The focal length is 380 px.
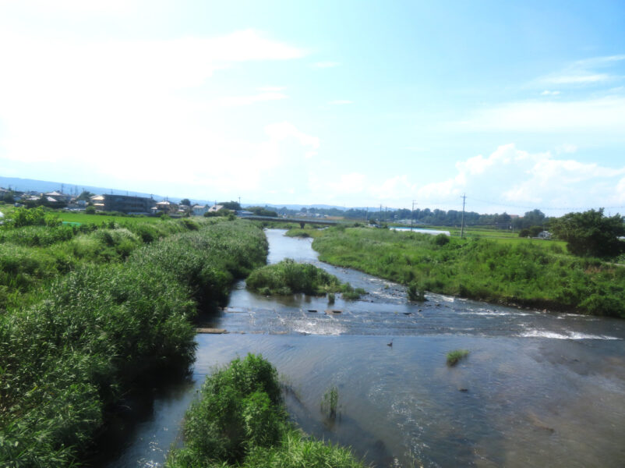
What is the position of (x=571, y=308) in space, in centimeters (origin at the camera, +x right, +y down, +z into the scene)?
(1754, 504, 2559)

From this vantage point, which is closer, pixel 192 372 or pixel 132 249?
pixel 192 372

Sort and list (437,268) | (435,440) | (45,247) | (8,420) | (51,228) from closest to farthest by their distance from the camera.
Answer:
(8,420) → (435,440) → (45,247) → (51,228) → (437,268)

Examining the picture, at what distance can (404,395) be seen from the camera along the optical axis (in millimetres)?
12891

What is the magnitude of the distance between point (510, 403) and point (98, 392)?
1262cm

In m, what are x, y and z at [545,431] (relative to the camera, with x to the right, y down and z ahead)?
(6.95, 5.91, 11.30)

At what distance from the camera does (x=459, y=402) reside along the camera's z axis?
1267cm

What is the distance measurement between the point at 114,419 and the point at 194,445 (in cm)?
336

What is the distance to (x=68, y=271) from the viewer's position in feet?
55.5

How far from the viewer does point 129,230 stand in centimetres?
3064

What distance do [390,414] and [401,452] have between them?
1728 millimetres

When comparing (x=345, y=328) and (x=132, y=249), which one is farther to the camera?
(x=132, y=249)

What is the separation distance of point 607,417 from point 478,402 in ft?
13.6

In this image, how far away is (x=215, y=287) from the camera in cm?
2319

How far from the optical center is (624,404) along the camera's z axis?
13.4m

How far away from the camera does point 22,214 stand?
25828 mm

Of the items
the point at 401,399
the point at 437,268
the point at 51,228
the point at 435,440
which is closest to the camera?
the point at 435,440

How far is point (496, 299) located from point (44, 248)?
28.4 metres

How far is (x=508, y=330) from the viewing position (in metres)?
21.0

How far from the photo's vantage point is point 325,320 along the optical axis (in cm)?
2119

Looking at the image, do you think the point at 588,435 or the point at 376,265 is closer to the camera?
the point at 588,435

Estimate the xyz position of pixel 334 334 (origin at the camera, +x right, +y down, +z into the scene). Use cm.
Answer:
(112, 506, 1912)

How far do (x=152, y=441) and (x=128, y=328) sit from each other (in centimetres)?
339
